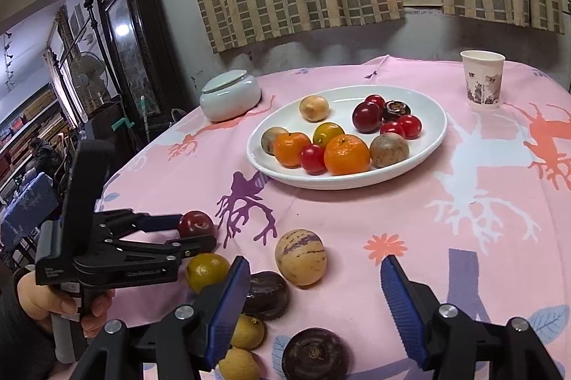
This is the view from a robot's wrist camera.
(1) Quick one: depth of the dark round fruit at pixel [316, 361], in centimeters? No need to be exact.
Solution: 13 cm
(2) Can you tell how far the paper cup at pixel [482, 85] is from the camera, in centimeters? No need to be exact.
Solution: 30 cm
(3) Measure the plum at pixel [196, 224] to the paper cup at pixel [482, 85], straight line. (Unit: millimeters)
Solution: 410 mm
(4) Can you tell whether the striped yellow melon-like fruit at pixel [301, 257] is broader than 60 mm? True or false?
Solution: false
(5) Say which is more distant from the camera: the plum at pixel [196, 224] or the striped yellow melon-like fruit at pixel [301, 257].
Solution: the plum
